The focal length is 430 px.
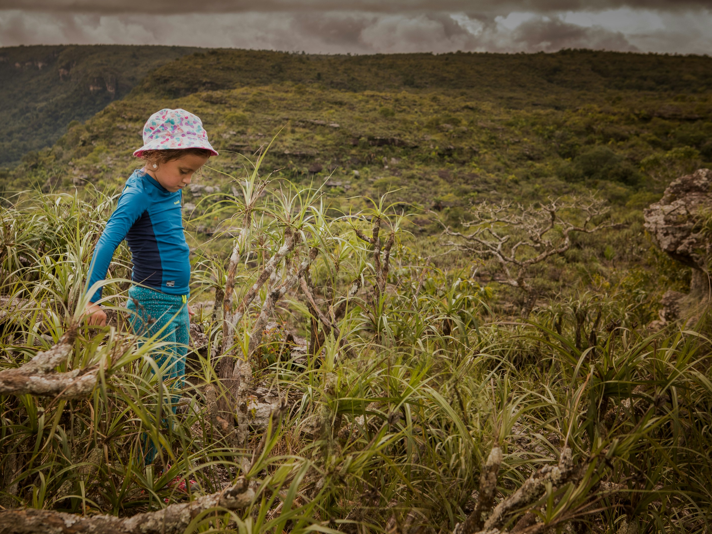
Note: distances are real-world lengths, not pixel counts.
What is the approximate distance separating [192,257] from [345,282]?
111cm

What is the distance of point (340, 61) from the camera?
164 ft

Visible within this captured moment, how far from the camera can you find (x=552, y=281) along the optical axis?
8.74 m

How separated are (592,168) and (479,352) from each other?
819 inches

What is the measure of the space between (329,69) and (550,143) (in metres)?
29.0

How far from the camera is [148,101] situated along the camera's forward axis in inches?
1377

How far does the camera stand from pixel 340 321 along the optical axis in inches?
89.9

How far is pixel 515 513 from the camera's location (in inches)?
43.5

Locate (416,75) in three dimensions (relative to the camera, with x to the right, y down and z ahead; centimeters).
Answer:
(630, -2028, 4638)

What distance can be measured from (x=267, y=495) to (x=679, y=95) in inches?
1612

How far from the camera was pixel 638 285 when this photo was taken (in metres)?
5.54

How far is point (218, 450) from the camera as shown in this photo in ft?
4.79

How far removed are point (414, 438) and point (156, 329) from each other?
1312 mm

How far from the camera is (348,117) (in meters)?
29.1

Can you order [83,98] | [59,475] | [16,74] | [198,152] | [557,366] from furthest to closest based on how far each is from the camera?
[16,74] → [83,98] → [557,366] → [198,152] → [59,475]

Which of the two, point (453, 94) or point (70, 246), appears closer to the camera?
point (70, 246)

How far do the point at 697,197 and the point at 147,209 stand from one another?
19.0ft

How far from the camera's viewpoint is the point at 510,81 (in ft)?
145

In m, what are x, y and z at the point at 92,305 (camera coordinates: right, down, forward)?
(-0.76, 0.11, 1.20)

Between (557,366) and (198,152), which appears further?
(557,366)

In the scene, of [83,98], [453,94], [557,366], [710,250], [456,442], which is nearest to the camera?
[456,442]

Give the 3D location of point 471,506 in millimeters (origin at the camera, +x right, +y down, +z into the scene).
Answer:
(407, 854, 1539)
